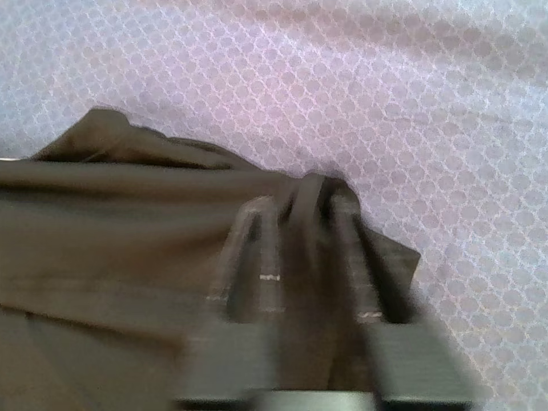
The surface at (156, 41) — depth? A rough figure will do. It's roughly 21 centimetres from the lens.
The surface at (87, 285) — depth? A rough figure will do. It's roughly 15 centimetres from the lens.
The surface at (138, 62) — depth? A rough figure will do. It's roughly 21 centimetres from the lens.
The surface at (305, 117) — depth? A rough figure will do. It's roughly 18 centimetres from the lens.
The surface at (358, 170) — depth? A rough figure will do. It's roughly 18 centimetres from the lens.
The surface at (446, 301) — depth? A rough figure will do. It's roughly 16 centimetres from the lens.
